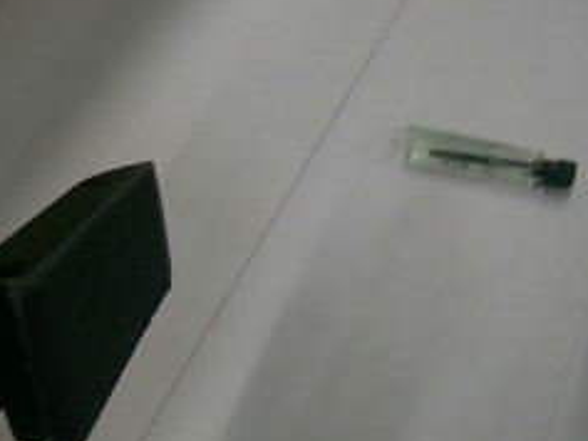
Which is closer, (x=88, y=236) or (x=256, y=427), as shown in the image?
(x=88, y=236)

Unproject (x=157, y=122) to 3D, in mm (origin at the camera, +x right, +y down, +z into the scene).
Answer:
(-44, -32, 183)

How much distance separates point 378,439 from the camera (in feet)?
0.444

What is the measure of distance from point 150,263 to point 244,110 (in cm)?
9.9

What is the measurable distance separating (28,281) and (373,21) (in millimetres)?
161

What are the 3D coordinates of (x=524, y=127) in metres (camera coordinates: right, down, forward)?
(0.076, -0.031, 0.170)

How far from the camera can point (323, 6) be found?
19.8 centimetres

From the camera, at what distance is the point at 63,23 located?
0.671 ft

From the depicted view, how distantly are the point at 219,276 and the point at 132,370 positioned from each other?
0.111 feet

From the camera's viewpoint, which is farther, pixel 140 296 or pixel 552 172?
pixel 552 172

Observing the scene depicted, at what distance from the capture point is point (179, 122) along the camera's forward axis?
0.598ft

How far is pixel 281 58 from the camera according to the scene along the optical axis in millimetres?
190

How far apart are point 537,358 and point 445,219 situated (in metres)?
0.048

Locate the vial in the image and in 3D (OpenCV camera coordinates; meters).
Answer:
(490, 159), at (0.062, -0.019, 0.165)

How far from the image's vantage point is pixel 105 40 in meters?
0.200

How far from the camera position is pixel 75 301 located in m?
0.074

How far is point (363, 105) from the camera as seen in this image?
17.9cm

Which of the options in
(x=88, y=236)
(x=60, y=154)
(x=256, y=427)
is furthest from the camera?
(x=60, y=154)
